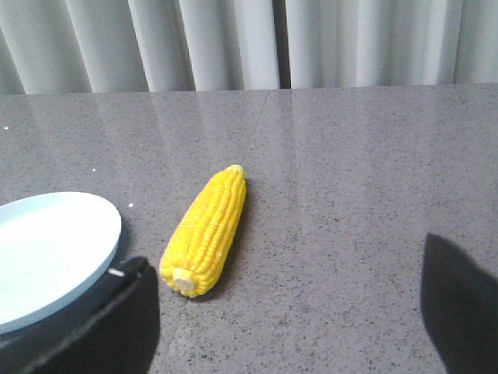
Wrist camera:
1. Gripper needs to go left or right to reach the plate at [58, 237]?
Left
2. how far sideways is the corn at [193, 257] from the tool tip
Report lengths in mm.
77mm to the left
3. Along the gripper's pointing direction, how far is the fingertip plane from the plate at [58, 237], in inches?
11.8in
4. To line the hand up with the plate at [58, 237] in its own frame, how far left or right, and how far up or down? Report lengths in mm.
235mm to the left, 158mm down
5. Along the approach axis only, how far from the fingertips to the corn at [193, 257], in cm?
21.0cm
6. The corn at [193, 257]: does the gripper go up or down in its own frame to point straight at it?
Down
